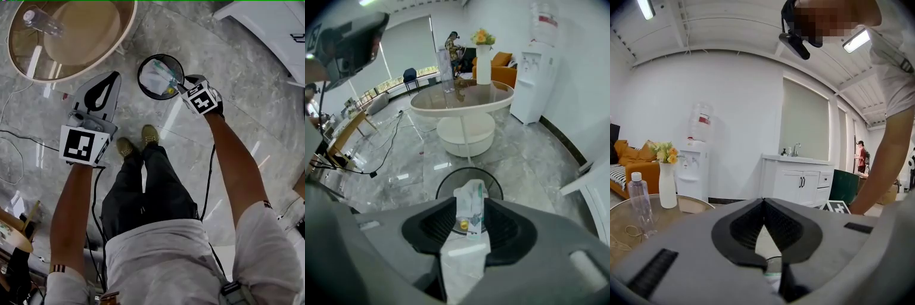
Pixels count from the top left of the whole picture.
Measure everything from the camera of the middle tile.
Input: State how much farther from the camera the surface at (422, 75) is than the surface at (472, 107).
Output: 2445 mm
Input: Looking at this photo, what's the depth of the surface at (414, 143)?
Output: 926 mm
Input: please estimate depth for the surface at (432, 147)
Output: 845 mm
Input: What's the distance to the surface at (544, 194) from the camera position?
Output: 406 mm
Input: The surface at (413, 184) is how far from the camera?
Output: 644 mm
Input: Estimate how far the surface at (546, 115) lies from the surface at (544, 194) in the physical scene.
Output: 933 mm
